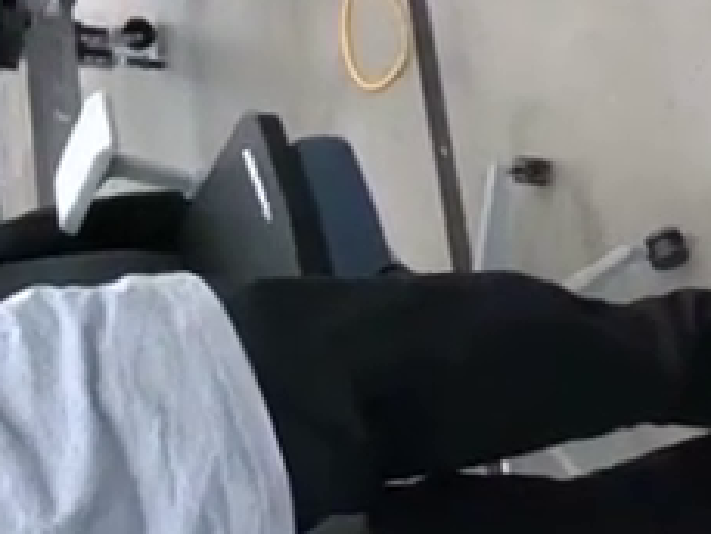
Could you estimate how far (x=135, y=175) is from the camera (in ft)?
5.328

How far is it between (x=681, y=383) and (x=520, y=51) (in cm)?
111.1

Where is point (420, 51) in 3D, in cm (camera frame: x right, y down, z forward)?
(15.3, -47.0, 230.4)

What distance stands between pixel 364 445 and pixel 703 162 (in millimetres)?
944

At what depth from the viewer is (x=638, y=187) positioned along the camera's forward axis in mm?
1638

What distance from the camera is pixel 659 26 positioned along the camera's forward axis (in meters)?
1.620

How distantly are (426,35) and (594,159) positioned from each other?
674 mm

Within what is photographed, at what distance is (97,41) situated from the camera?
12.633 feet

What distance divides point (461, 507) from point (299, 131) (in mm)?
2059

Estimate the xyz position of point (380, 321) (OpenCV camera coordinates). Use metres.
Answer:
(0.023, 0.046, 0.851)

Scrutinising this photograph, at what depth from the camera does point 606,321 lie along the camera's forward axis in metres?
0.966

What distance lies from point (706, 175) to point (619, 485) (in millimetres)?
663

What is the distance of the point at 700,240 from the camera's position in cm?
150.7

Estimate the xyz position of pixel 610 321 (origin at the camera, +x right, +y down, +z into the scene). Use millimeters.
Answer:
(250, 53, 969)

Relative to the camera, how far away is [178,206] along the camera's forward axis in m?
1.715

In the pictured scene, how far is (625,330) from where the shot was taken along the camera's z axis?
3.170 ft

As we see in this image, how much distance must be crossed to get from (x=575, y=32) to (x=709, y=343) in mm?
948

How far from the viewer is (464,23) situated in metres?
2.152
